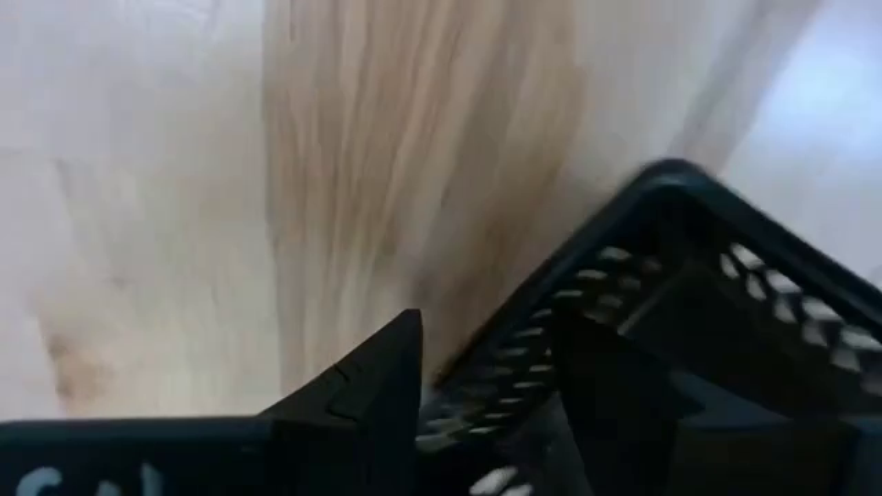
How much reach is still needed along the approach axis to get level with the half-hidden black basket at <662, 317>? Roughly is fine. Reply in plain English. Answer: Estimated 5 mm.
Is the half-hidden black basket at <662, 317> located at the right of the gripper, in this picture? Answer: yes
